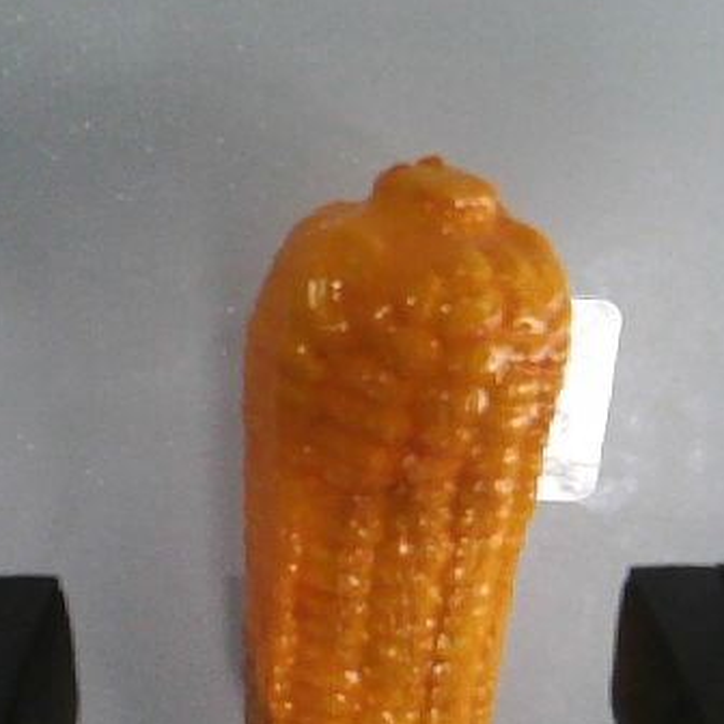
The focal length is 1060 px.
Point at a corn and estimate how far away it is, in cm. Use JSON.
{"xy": [406, 337], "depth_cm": 13.1}
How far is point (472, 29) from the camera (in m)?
0.16
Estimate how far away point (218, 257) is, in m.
0.17
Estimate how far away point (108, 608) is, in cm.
19.4
